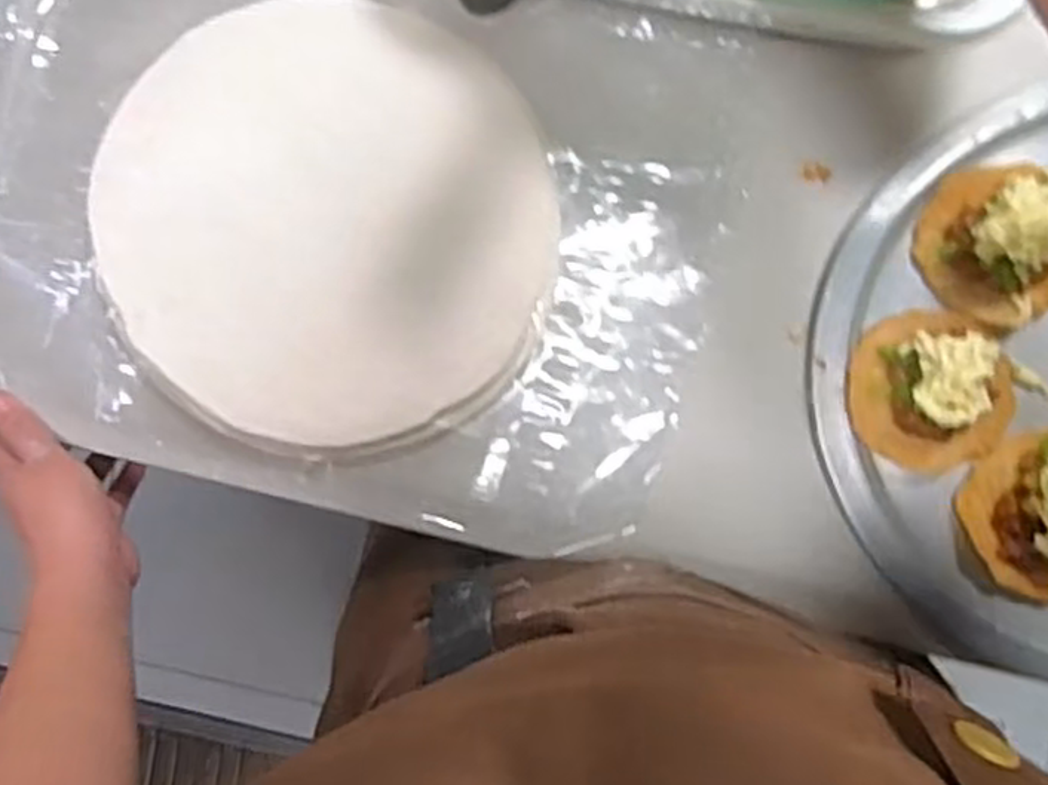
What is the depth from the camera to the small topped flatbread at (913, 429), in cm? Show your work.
Opposite edges: (844, 390), (1017, 390)
Actual span parallel to the image plane ≈ 8.5 cm
Apparent span = 1017 - 844 = 173 px
Focal length ≈ 1000 px
Distance = focal length · actual span / apparent span = 1000 · 8.5 / 173 = 49.1 cm
